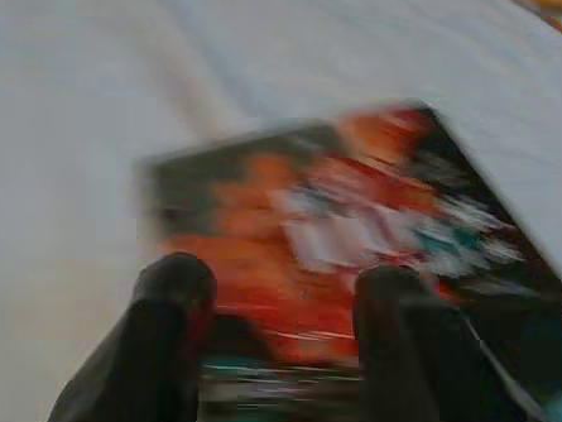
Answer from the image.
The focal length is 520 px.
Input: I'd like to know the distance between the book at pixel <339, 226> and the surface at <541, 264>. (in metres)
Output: 0.074
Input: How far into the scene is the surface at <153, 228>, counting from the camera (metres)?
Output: 0.209
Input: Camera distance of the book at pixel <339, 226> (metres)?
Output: 0.201
